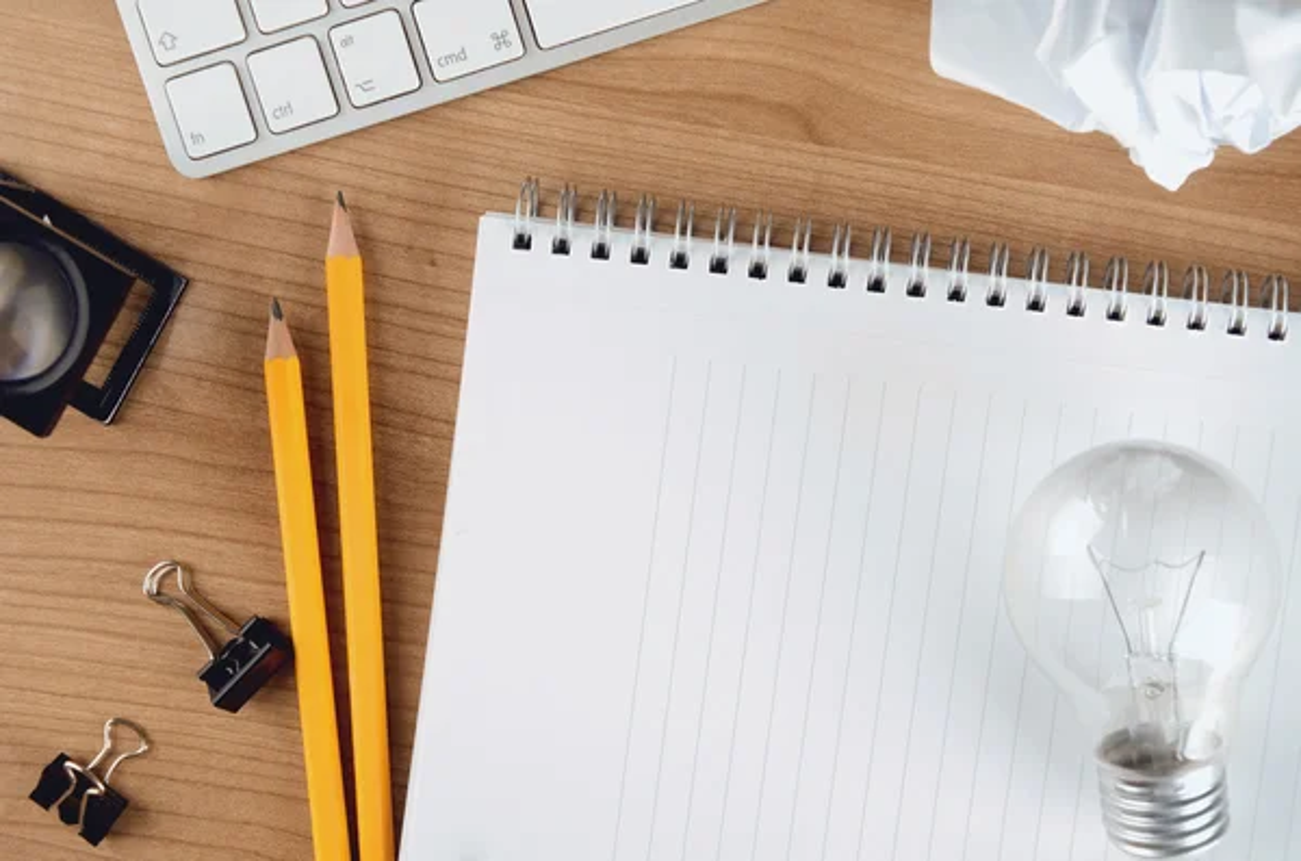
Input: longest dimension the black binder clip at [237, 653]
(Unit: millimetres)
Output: 34 millimetres.
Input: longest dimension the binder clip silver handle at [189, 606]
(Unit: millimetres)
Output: 23 millimetres.
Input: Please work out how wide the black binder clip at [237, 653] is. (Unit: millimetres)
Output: It's about 17 millimetres across.
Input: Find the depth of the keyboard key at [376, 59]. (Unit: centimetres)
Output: The depth is 44 centimetres.
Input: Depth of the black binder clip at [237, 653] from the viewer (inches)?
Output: That's 17 inches.
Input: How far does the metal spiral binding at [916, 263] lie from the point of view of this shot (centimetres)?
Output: Close to 44 centimetres.
